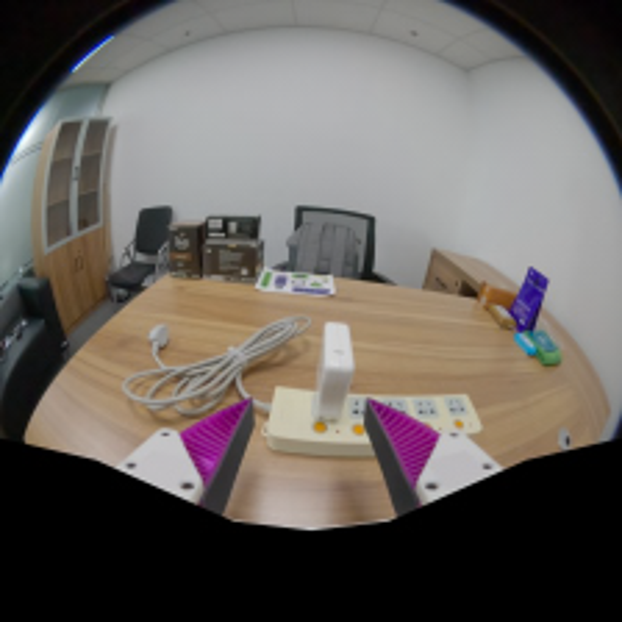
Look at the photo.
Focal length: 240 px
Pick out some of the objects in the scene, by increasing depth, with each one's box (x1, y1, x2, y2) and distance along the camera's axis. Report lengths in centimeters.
white power strip: [117, 428, 205, 505]; 6.6 cm
white power adapter: [311, 322, 355, 422]; 20.4 cm
white power strip: [264, 386, 480, 455]; 22.5 cm
white power adapter: [147, 325, 169, 350]; 33.2 cm
brown cardboard box: [169, 219, 205, 278]; 53.1 cm
brown cardboard box: [203, 239, 264, 283]; 55.9 cm
gray backpack: [286, 222, 361, 278]; 103.5 cm
black office chair: [275, 205, 394, 286]; 115.5 cm
black office chair: [108, 205, 172, 303]; 170.4 cm

